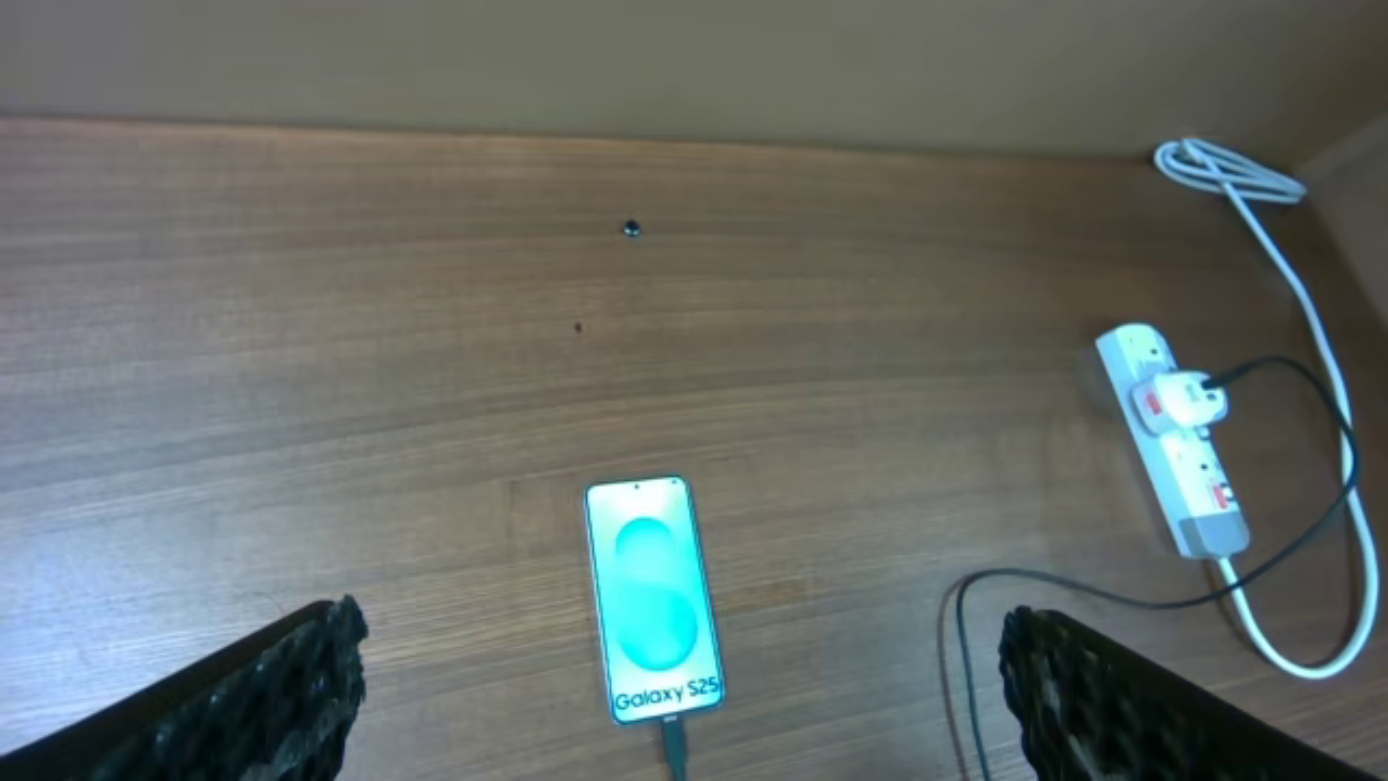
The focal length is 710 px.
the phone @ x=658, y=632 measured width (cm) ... 7
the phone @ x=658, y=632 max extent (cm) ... 14
